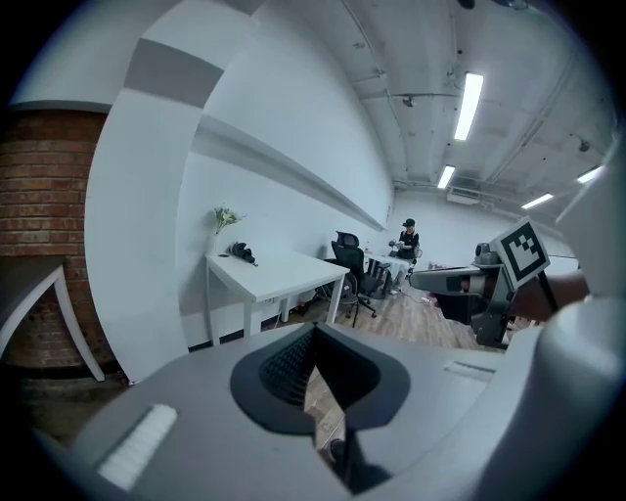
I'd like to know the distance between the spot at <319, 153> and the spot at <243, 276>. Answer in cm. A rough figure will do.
Approximately 117 cm.
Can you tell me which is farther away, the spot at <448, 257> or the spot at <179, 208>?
The spot at <448, 257>.
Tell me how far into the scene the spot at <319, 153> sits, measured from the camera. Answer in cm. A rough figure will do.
Approximately 115 cm.
